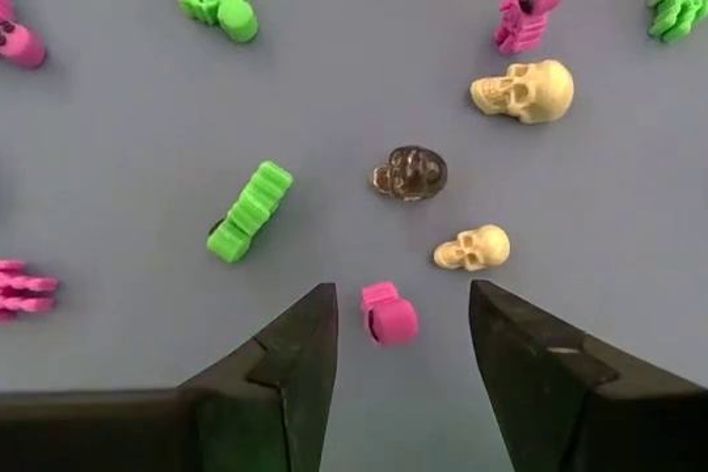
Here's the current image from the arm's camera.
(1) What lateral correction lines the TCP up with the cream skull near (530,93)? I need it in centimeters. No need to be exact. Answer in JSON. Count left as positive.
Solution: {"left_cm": -5}
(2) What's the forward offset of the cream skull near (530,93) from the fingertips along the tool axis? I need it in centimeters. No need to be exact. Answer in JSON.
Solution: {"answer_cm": 6}
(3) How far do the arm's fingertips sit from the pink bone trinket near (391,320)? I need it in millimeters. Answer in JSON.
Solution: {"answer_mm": 7}
